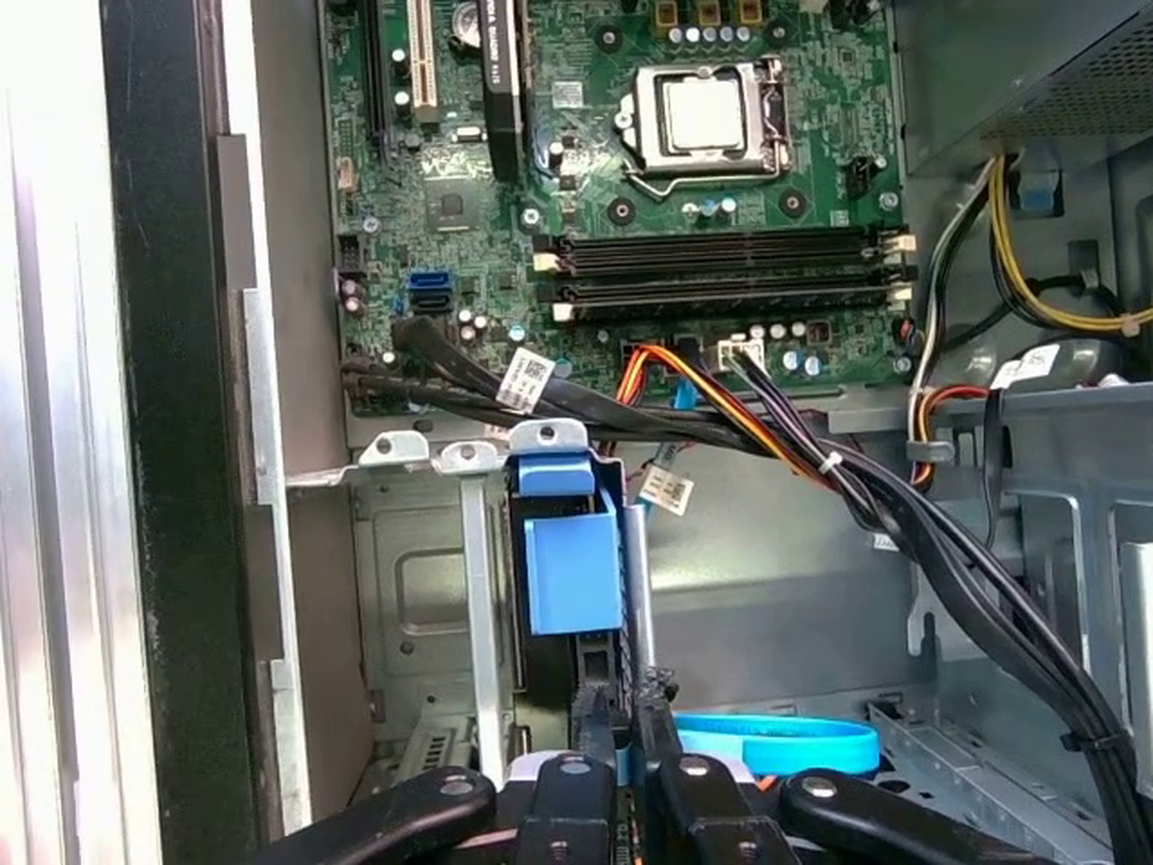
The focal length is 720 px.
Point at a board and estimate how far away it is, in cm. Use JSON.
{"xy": [426, 208], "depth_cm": 29.6}
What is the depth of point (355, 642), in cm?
29.1
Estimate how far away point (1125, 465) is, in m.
0.206
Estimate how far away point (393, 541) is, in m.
0.309
